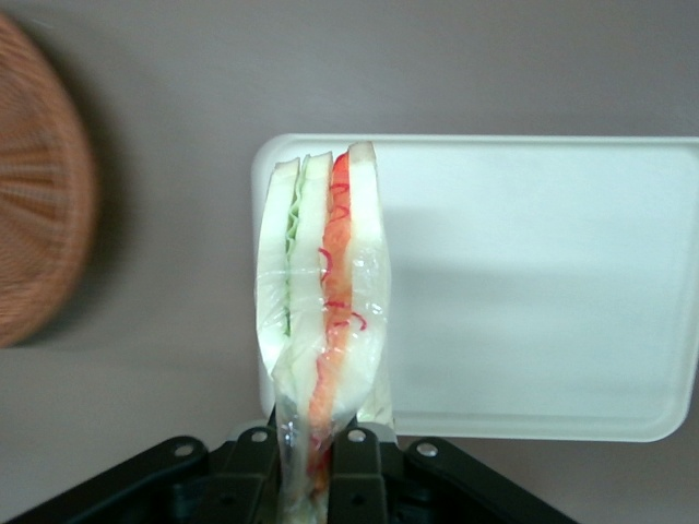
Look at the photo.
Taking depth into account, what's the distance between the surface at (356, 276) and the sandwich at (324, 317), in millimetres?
17 mm

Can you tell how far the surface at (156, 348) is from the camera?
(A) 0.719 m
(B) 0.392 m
B

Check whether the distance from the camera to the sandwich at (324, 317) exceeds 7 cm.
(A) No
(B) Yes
B

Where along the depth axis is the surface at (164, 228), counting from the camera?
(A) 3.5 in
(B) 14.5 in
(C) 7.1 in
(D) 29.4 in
B

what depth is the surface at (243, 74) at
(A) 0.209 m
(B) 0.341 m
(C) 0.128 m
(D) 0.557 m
B

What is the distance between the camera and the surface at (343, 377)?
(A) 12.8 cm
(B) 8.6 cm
A

